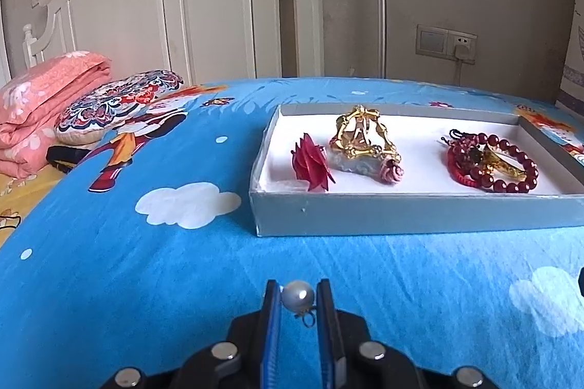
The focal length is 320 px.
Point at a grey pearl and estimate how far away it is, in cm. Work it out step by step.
Position in the image: (298, 295)
Edges: (298, 280), (298, 314)
Span in the image = 314 − 280 = 34 px
Physical span ≈ 1.3 cm
Distance = focal length × physical span / span in the image = 320 × 1.3 / 34 = 12.2 cm
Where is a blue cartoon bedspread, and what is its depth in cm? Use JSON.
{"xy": [135, 263], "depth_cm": 18.5}
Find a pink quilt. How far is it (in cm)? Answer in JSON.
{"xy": [58, 84], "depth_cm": 77.9}
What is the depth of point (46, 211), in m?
0.241
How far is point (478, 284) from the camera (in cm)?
16.0
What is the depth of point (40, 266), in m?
0.181
